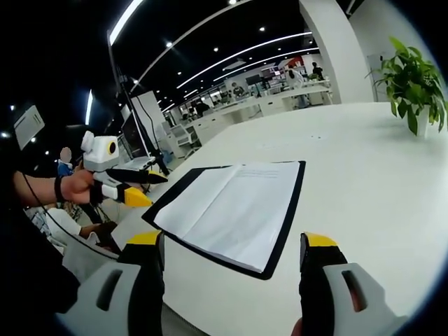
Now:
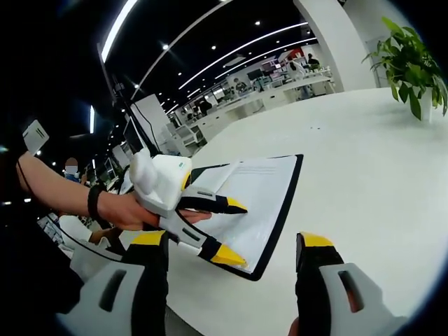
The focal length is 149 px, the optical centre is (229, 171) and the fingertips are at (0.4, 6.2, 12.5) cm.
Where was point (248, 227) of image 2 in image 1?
[254, 227]
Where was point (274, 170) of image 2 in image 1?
[278, 174]
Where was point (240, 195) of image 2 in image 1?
[245, 196]
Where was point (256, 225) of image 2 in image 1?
[263, 226]
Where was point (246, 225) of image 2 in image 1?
[252, 225]
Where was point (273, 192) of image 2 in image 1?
[278, 195]
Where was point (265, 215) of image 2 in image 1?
[271, 216]
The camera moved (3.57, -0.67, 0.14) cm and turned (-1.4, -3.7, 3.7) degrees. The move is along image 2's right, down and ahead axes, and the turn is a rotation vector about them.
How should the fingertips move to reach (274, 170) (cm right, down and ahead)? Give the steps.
Match in image 1: (278, 174)
Lens distortion: small
With the camera's turn undone = (278, 174) rotated by (1.4, 3.7, -3.7) degrees = (289, 167)
Parallax in x = 289 − 274 = 15 px
Pixels from centre = 289 − 229 = 60 px
Depth = (focal length × move right − pixels from centre × move ahead) ÷ parallax = (149 × 3.57 − 60 × 0.14) ÷ 15 = (531.93 − 8.4) ÷ 15 = 523.53 ÷ 15 = 34.9 cm
Right of the camera ≈ 10.9 cm
Down from the camera ≈ -0.2 cm
Offset = (right, down, depth) − fingertips = (10.9, -0.2, 34.9) − (0.4, 6.2, 12.5) = (10.5, -6.4, 22.4) cm
If I closed now, would that point be between the fingertips? no
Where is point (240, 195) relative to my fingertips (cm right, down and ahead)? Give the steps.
Match in image 1: (245, 196)
Lens distortion: small
With the camera's turn undone = (245, 196) rotated by (1.4, 3.7, -3.7) degrees = (256, 191)
Parallax in x = 256 − 240 = 16 px
Pixels from centre = 256 − 229 = 27 px
Depth = (focal length × move right − pixels from centre × move ahead) ÷ parallax = (149 × 3.57 − 27 × 0.14) ÷ 16 = (531.93 − 3.78) ÷ 16 = 528.15 ÷ 16 = 33.0 cm
Right of the camera ≈ 2.4 cm
Down from the camera ≈ 5.5 cm
Offset = (right, down, depth) − fingertips = (2.4, 5.5, 33.0) − (0.4, 6.2, 12.5) = (2.0, -0.7, 20.5) cm
If I closed now, would that point be between the fingertips? no
